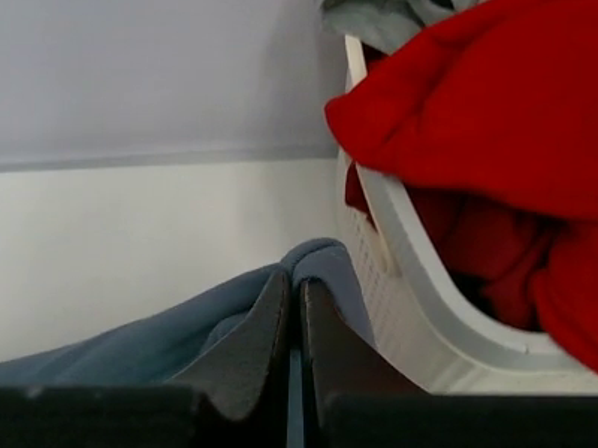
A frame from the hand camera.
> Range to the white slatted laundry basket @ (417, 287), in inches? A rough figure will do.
11
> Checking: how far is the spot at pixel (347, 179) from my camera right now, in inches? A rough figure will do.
14
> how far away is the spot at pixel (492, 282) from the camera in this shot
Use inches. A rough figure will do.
11
